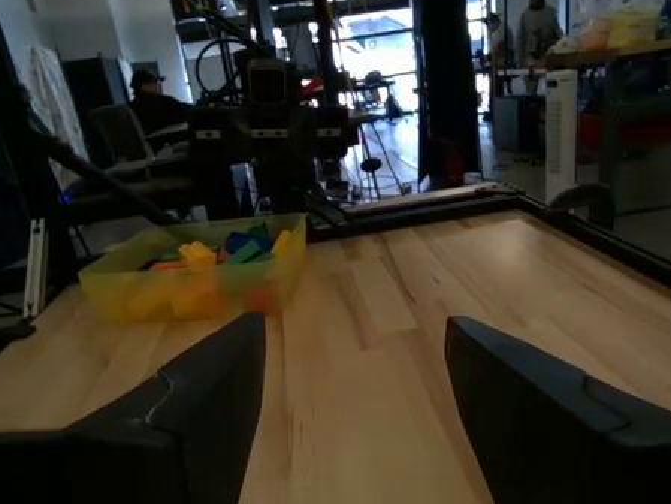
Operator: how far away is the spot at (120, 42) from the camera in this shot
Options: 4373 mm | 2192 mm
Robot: 4373 mm
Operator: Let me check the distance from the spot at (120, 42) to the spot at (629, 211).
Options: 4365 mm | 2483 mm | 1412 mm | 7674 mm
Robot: 4365 mm
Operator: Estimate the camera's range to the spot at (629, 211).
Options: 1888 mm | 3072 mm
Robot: 3072 mm
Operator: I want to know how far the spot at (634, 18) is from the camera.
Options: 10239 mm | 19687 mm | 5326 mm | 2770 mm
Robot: 2770 mm
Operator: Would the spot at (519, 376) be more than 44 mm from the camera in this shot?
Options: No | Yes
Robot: Yes
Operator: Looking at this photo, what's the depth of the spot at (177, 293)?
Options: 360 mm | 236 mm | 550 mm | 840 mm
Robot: 550 mm
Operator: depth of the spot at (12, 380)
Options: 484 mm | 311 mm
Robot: 484 mm
